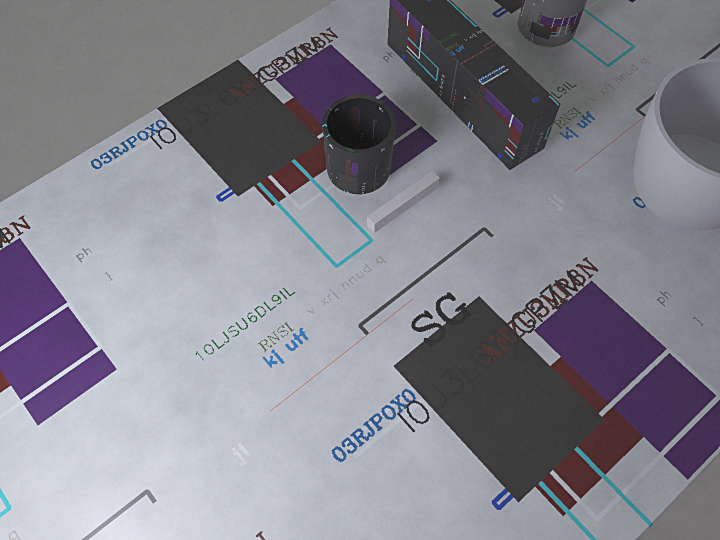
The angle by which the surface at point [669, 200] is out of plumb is 10°.
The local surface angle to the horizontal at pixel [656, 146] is 88°.
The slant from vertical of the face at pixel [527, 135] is 0°.
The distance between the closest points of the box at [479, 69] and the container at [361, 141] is 9 centimetres.
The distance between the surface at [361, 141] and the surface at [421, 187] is 9 centimetres.
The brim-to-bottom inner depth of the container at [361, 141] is 7 centimetres.
